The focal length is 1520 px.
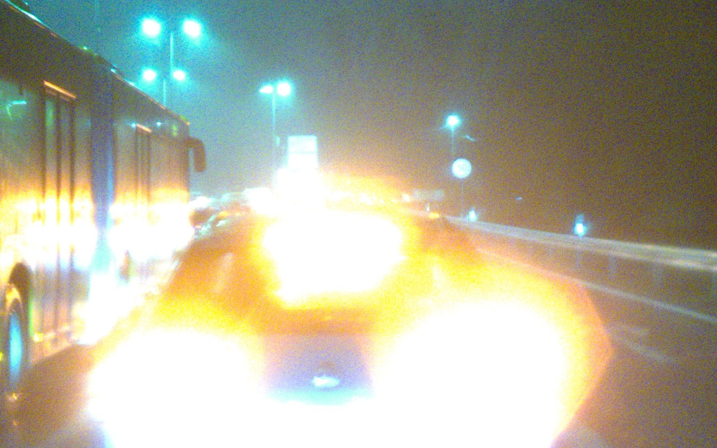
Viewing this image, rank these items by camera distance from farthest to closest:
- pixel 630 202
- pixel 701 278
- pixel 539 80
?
1. pixel 539 80
2. pixel 630 202
3. pixel 701 278

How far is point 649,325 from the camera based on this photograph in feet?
63.2

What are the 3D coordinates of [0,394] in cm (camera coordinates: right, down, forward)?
(-221, 105, 937)

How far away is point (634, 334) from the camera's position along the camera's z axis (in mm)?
17746

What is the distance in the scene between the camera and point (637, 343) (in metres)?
16.8

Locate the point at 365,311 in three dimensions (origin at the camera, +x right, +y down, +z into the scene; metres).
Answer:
(0.03, 0.32, 5.57)

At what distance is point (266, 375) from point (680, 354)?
10.9 meters

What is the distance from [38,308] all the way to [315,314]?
564 centimetres

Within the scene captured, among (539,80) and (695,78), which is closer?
(695,78)

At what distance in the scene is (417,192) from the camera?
18.1 ft

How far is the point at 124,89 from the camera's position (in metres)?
15.1

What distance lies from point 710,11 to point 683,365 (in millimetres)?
18031

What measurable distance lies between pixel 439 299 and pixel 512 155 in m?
58.4

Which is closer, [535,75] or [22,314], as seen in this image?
[22,314]

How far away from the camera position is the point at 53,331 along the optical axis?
11116 mm

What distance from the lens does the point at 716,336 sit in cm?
1759

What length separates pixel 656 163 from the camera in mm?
48410

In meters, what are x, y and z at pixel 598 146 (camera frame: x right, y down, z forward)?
(9.67, -3.11, 61.40)

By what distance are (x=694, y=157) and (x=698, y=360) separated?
25.3m

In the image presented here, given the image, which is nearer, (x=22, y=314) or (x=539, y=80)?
(x=22, y=314)

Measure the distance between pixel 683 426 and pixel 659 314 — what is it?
415 inches

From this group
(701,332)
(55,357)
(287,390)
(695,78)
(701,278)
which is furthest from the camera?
(695,78)

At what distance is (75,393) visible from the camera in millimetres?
11971
